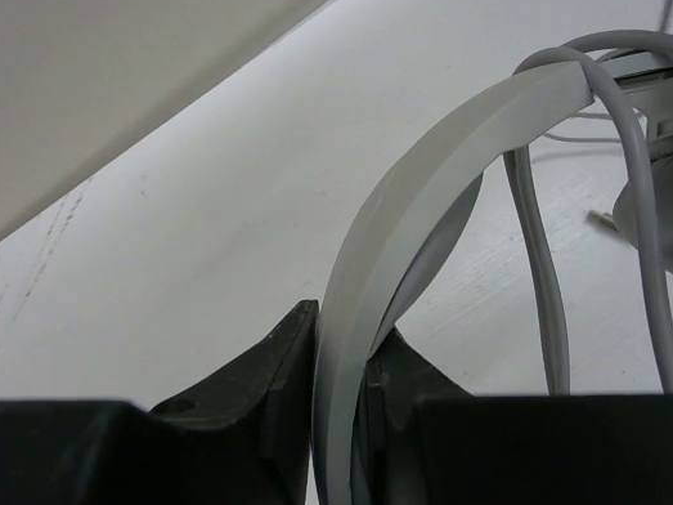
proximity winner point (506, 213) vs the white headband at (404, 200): the white headband at (404, 200)
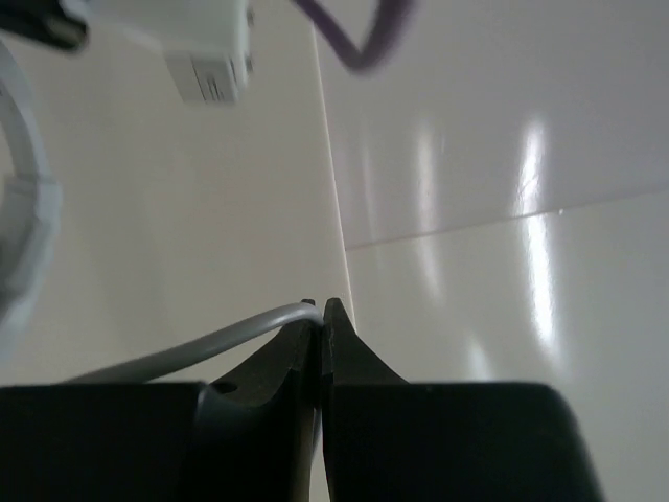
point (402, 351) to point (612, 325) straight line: 0.41 m
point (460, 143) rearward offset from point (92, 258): 0.10 m
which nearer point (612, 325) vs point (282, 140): point (282, 140)
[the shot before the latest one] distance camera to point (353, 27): 0.59 m
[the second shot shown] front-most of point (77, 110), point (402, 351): point (77, 110)
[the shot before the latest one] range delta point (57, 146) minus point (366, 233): 0.46 m
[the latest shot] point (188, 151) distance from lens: 0.52 m
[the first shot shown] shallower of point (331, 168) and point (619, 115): point (619, 115)
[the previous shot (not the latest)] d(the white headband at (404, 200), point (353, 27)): 0.55 m
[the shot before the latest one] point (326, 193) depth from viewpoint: 0.54 m
